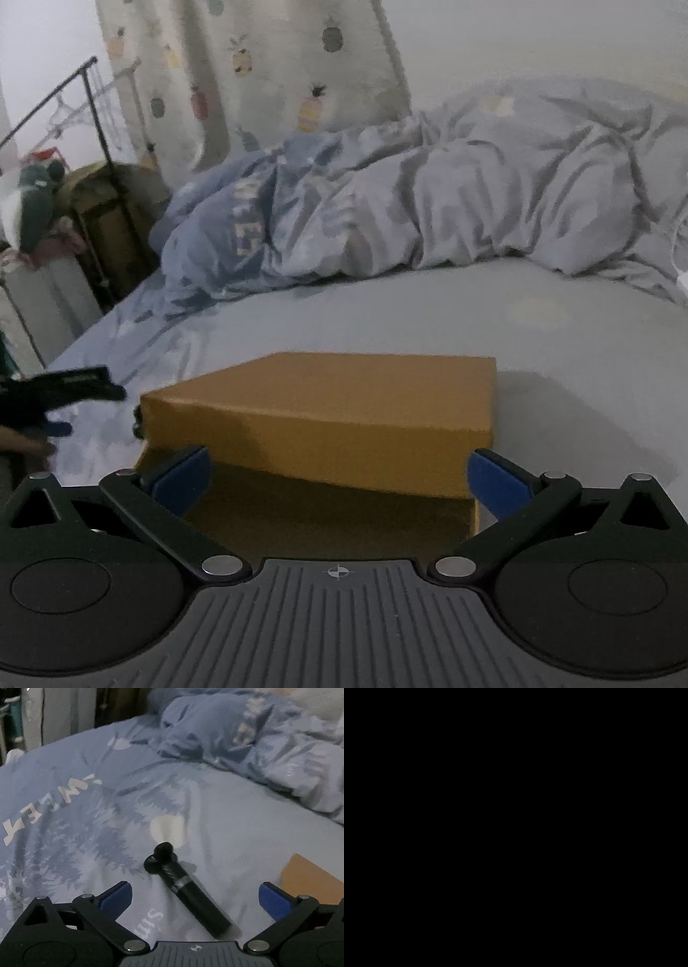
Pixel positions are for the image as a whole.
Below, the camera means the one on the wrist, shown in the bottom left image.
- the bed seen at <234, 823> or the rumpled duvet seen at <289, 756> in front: the bed
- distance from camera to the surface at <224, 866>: 32.3 cm
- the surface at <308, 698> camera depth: 70.4 cm
